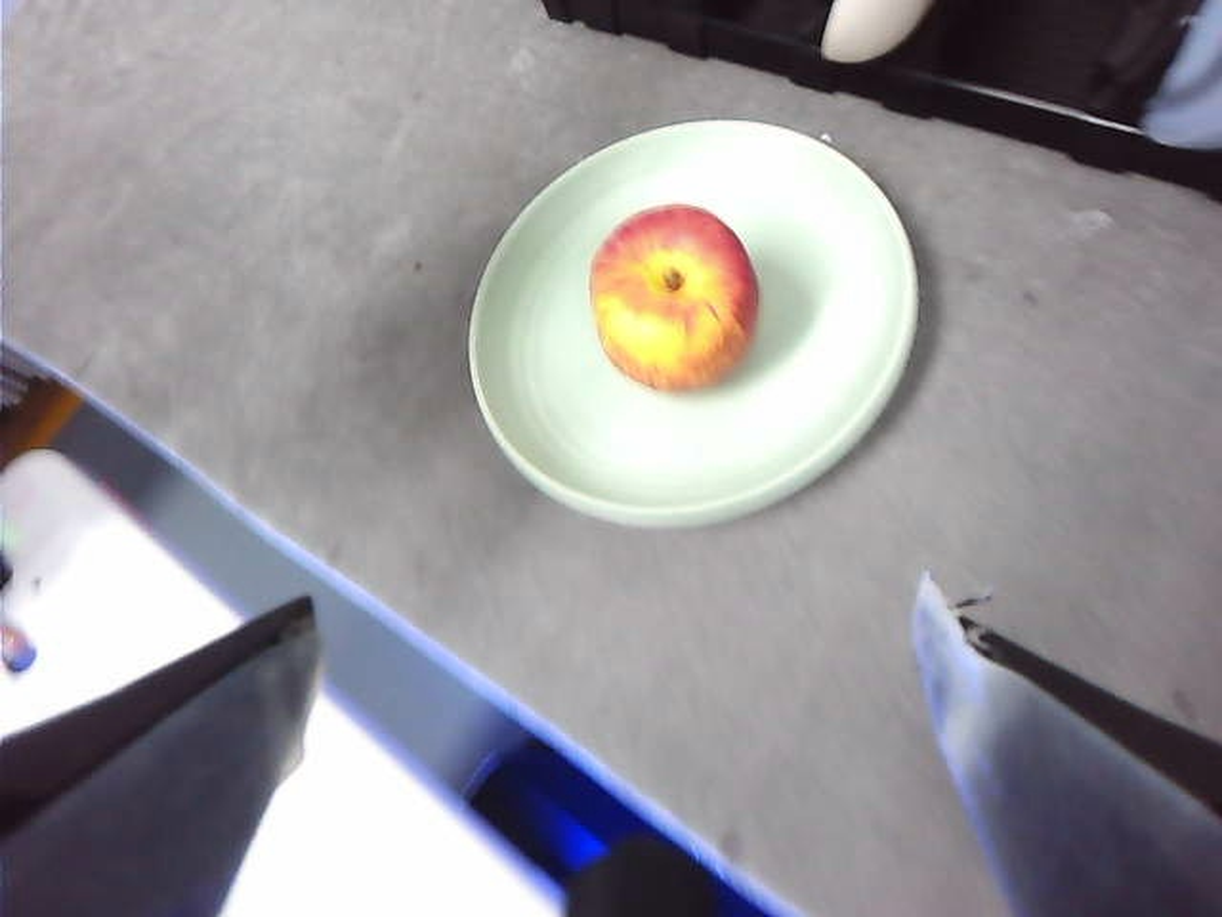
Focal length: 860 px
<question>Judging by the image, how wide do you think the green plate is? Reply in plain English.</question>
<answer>Something like 7.8in.</answer>
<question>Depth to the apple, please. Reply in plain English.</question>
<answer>About 13.4in from the camera.</answer>
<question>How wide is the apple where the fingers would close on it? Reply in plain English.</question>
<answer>Maybe 2.6in.</answer>
